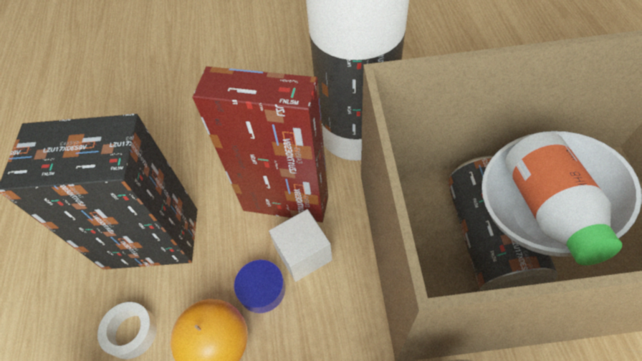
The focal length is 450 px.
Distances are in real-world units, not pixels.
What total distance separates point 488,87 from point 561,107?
93 mm

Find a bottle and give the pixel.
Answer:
(563, 197)

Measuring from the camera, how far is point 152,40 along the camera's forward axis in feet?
2.131

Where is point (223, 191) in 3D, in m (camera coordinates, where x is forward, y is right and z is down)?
(0.507, -0.110, 0.013)

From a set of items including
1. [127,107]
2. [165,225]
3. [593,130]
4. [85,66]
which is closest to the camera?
[165,225]

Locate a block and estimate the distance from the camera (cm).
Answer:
(301, 245), 42.0 cm

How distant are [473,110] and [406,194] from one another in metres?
0.117

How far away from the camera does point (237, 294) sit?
16.68 inches

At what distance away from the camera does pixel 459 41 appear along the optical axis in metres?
0.611

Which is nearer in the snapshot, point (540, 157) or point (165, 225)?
point (540, 157)

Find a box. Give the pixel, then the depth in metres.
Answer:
(102, 190), 0.335 metres

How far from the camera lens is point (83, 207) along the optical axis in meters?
0.354

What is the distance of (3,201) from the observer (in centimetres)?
51.8

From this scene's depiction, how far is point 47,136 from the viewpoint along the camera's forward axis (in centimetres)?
34.9

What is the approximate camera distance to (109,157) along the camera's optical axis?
335mm

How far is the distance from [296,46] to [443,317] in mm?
455

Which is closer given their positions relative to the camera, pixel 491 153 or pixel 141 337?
pixel 141 337

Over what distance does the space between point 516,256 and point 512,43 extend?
1.145 feet

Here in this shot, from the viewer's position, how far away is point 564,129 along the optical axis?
18.16 inches

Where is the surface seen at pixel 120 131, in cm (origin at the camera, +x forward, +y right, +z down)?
(34.8, -15.5, -3.8)
